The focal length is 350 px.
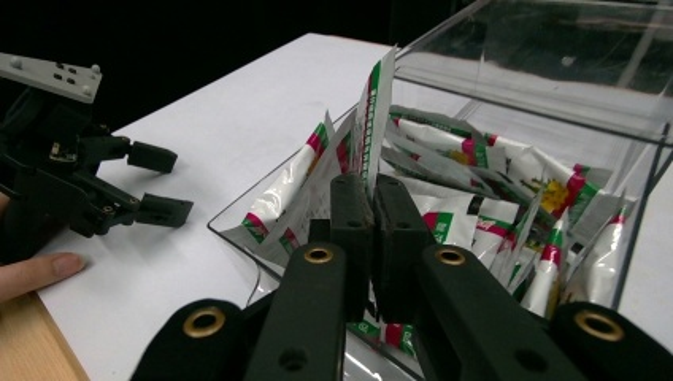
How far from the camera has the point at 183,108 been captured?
0.444 metres

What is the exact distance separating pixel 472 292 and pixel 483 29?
13.10 inches

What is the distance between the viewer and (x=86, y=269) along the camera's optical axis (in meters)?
0.267

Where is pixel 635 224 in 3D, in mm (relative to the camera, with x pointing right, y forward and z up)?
(108, 123, -12)

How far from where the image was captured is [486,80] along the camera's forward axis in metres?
0.365

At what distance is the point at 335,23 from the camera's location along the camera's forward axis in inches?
53.09

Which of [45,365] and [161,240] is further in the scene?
[161,240]

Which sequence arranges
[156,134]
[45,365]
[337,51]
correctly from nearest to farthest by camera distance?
1. [45,365]
2. [156,134]
3. [337,51]

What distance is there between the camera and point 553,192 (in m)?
0.188

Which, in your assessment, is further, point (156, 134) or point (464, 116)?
point (156, 134)

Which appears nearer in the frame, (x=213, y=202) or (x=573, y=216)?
(x=573, y=216)

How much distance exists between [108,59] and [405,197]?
0.935 metres

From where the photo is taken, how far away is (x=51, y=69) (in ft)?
0.734

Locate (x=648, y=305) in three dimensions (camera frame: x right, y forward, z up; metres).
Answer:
(0.185, 0.203, -0.068)

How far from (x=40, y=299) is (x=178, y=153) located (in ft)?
0.577

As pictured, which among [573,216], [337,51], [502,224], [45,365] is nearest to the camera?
[502,224]

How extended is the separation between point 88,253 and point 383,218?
0.958 feet

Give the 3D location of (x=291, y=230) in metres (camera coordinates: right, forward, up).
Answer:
(-0.020, 0.153, -0.018)

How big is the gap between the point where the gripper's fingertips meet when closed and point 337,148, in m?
0.061

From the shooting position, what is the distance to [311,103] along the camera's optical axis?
42.0cm

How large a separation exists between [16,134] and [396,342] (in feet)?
0.840

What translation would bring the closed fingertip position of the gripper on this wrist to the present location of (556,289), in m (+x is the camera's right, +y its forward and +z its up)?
(0.067, 0.006, -0.028)

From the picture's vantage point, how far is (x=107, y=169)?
363 mm

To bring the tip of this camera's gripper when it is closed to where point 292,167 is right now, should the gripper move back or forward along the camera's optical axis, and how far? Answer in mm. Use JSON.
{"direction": "forward", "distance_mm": 48}

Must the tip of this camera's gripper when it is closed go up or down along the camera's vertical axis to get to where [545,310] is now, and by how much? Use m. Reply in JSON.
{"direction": "down", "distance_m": 0.033}

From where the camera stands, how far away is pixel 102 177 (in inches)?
13.88

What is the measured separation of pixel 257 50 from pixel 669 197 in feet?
3.558
